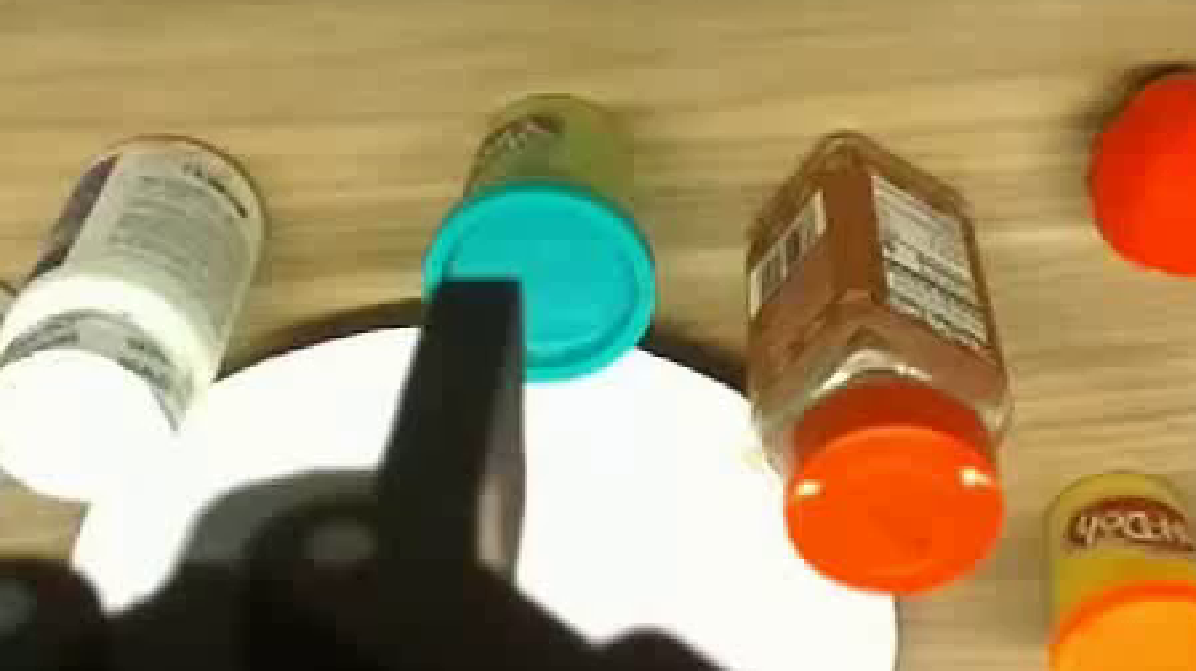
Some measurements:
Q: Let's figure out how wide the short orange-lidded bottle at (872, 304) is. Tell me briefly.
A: The true width of the short orange-lidded bottle at (872, 304) is 2.2 in.
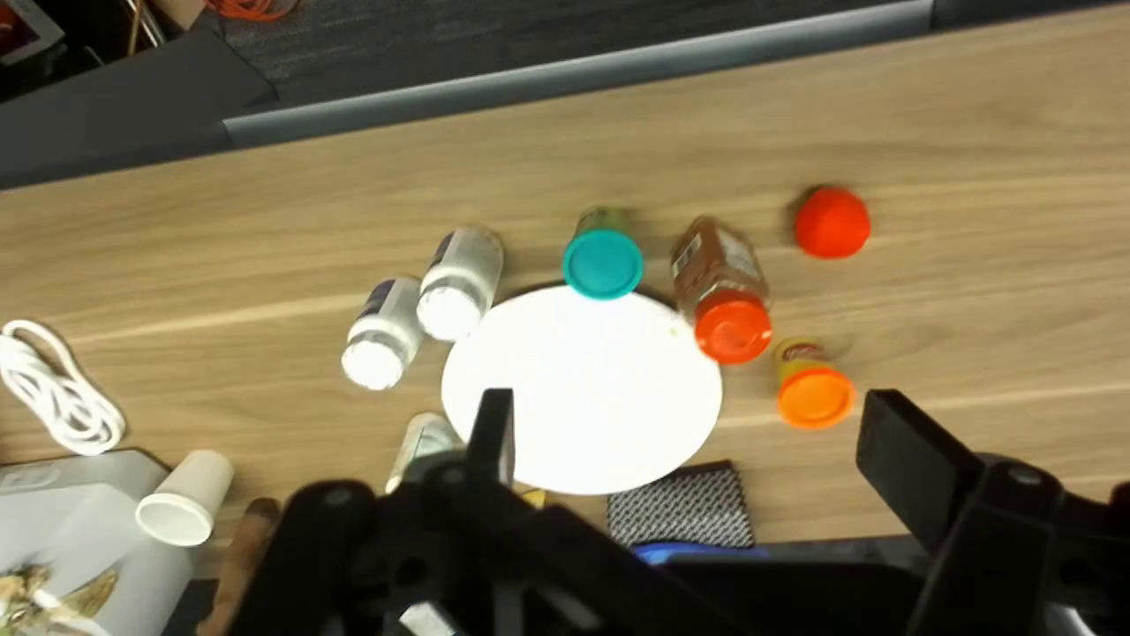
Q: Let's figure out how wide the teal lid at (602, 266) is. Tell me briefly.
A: The true width of the teal lid at (602, 266) is 2.0 in.
